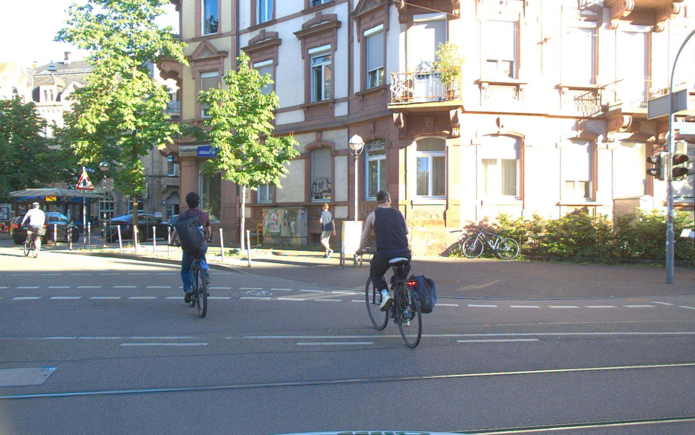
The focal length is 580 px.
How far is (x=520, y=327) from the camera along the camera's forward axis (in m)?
8.05

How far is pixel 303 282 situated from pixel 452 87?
7835mm

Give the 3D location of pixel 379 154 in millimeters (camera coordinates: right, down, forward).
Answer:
(953, -2042, 21245)

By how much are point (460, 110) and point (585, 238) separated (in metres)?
5.19

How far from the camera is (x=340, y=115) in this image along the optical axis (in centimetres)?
2232

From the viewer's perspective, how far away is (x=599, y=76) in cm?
1992

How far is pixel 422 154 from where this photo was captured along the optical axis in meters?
19.6

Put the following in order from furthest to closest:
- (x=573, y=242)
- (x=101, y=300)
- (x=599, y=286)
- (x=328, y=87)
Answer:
(x=328, y=87), (x=573, y=242), (x=599, y=286), (x=101, y=300)

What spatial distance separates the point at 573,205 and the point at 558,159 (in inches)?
61.3

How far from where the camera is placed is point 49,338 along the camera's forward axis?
7117 millimetres

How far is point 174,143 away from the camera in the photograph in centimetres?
2444

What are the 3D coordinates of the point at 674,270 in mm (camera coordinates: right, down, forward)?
(8774, 1482, 15982)

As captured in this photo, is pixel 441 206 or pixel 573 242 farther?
pixel 441 206

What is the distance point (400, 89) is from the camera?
1889 cm

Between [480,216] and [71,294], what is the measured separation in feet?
40.4

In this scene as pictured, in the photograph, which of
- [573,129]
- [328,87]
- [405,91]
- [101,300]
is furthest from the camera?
[328,87]

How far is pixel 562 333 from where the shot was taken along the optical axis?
304 inches

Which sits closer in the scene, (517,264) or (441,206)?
(517,264)

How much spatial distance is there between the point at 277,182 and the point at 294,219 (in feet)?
9.61

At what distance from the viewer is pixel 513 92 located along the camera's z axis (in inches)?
754

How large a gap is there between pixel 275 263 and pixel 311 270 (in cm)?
202

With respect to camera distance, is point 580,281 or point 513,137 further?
point 513,137

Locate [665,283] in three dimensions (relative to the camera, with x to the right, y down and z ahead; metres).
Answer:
(7.54, 1.59, 14.09)
